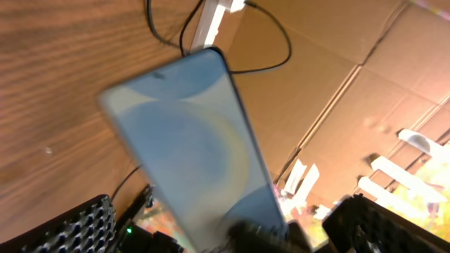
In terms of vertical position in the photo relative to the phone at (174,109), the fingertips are further down.
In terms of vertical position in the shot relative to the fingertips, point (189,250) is further down.
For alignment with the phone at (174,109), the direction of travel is left.
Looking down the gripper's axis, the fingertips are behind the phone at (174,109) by 6 cm.
